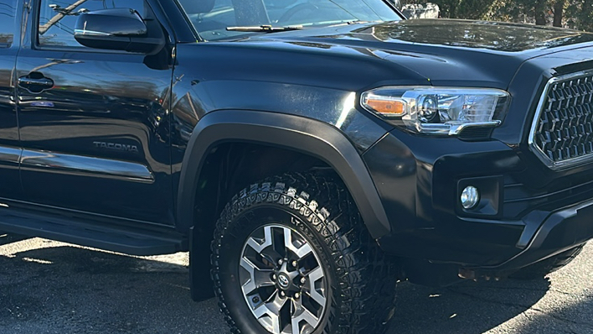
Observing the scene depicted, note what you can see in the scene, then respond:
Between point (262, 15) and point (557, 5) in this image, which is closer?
point (262, 15)

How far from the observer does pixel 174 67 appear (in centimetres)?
443

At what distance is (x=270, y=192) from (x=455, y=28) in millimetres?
1375

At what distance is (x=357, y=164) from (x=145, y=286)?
2.18 meters

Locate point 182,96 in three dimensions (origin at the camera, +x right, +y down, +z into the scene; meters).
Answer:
(-0.51, -0.32, 4.37)

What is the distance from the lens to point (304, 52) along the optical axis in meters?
4.13

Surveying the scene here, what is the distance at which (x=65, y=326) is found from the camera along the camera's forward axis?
194 inches

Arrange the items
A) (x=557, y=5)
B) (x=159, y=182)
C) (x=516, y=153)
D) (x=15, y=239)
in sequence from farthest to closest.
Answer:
(x=557, y=5) > (x=15, y=239) > (x=159, y=182) > (x=516, y=153)

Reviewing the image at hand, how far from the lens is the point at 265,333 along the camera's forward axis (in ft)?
14.1

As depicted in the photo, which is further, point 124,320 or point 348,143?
point 124,320

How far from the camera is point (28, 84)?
502 cm

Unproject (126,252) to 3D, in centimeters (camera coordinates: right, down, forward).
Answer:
(-80, 40, 461)

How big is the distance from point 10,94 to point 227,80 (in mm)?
1504

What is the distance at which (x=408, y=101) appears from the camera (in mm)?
3800

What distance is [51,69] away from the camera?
4.92 m

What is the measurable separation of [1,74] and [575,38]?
292 cm

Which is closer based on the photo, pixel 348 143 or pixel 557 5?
pixel 348 143

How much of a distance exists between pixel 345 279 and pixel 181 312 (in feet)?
4.74

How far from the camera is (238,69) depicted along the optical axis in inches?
166

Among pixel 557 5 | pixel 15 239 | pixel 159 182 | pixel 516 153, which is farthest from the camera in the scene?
pixel 557 5

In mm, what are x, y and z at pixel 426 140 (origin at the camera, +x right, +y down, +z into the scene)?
(499, -102, 3780)

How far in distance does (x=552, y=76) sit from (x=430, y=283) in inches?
39.3

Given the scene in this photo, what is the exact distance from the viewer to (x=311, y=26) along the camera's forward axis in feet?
16.2
